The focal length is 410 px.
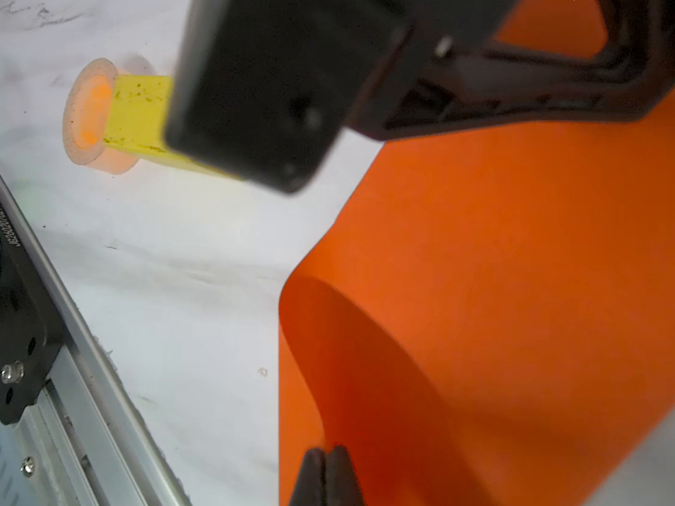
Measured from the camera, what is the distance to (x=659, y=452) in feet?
0.320

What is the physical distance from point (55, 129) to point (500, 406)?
28.2 centimetres

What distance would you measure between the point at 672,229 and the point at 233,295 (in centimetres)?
13.9

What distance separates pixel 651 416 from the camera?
9.8 centimetres

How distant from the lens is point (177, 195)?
0.605 feet

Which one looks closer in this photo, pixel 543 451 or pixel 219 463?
pixel 543 451

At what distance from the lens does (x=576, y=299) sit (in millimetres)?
107

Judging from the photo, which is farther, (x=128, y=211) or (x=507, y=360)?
(x=128, y=211)

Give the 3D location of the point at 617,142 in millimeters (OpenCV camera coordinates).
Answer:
(70, -26, 104)

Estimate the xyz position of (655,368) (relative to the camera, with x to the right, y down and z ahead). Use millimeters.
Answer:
(74, 25, 98)

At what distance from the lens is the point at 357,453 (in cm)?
13.1

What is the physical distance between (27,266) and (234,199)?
0.547 ft

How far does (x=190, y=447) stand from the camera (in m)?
0.168

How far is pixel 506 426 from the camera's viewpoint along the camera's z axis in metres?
0.112

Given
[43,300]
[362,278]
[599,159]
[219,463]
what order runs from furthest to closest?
1. [43,300]
2. [219,463]
3. [362,278]
4. [599,159]

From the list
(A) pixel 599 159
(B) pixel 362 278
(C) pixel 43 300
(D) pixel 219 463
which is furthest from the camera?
(C) pixel 43 300

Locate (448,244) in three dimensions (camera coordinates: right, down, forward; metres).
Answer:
(0.033, -0.003, 0.123)

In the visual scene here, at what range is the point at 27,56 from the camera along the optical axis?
0.275m

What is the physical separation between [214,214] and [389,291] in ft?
0.278

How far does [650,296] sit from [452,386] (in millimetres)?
53

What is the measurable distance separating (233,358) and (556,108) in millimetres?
133

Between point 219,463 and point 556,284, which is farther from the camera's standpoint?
point 219,463

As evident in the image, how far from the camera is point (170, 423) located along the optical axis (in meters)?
0.175
